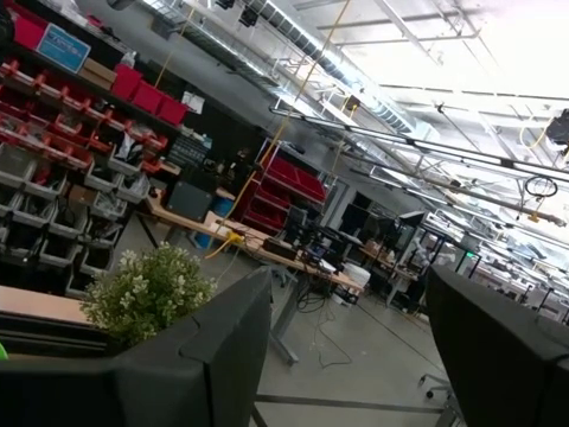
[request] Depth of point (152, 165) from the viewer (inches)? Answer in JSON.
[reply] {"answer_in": 85.4}
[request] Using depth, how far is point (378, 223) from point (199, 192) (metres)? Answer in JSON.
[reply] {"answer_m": 3.333}
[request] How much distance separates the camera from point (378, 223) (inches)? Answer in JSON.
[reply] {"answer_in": 199.6}
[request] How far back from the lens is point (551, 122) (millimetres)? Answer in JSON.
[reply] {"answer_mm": 3468}
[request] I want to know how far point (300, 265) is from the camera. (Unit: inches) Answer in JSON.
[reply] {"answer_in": 101.5}
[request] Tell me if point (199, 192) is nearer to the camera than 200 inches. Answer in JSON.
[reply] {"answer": true}
